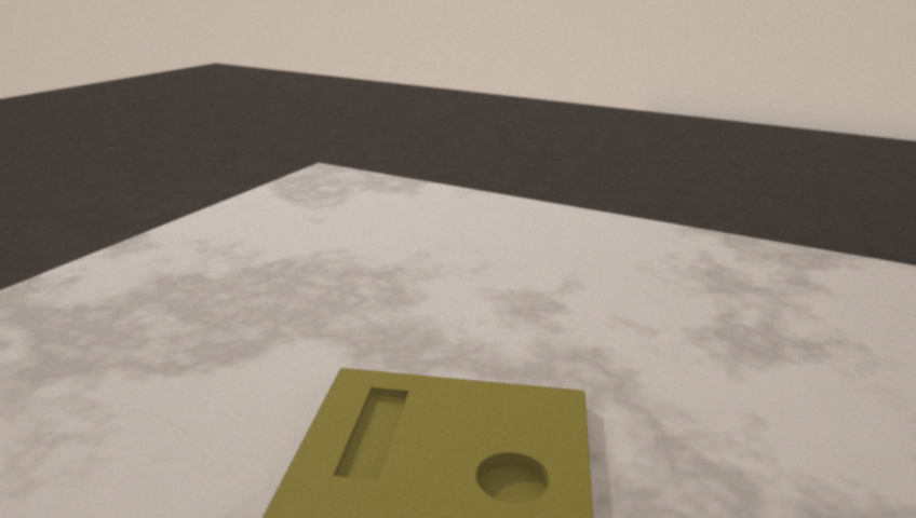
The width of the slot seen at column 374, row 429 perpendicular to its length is 0.7 inches.
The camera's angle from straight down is 66 degrees.
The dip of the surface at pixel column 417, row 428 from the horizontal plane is 0 degrees.
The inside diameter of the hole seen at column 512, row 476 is 1.1 inches.
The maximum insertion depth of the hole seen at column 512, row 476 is 0.3 inches.
